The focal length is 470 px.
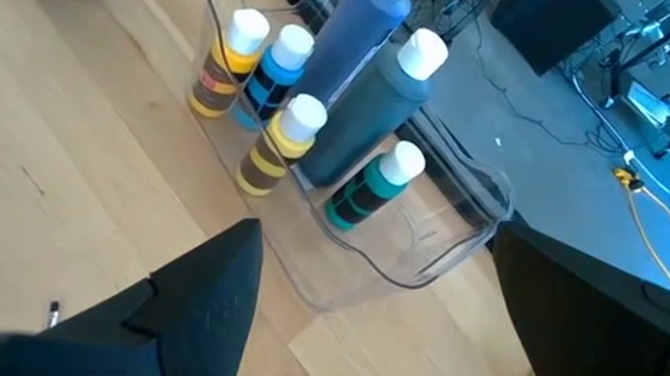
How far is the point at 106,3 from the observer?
390 mm

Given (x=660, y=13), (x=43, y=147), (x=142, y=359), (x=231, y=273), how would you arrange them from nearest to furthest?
(x=142, y=359), (x=231, y=273), (x=43, y=147), (x=660, y=13)

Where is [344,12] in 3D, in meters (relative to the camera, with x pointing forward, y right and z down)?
(0.364, 0.007, -0.141)

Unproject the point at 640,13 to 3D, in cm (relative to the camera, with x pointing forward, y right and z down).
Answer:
(233.7, 159.4, -91.0)

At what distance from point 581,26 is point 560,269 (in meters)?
2.771

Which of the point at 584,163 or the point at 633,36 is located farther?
the point at 633,36

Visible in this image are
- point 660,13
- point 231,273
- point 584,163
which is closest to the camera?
point 231,273

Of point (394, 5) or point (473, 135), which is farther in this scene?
point (473, 135)

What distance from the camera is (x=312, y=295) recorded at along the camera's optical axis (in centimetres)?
36.6

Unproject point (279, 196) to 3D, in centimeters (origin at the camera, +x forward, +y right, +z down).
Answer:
(39.1, -4.6, 0.7)

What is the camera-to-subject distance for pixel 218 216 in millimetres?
356

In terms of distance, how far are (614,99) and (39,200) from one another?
3.167m

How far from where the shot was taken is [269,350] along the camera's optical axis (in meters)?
0.331

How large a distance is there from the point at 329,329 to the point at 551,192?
2.014 meters

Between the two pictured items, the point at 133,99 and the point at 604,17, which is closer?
the point at 133,99

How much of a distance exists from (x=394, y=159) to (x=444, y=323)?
17.1 cm

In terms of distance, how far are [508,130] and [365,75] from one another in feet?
6.645

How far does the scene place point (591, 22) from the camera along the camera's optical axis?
7.715 ft

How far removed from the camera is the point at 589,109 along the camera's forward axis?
270.3cm

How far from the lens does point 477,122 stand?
2073mm

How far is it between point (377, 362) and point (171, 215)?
19.2cm

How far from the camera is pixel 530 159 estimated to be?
2.147 meters

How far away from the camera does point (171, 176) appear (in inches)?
13.82
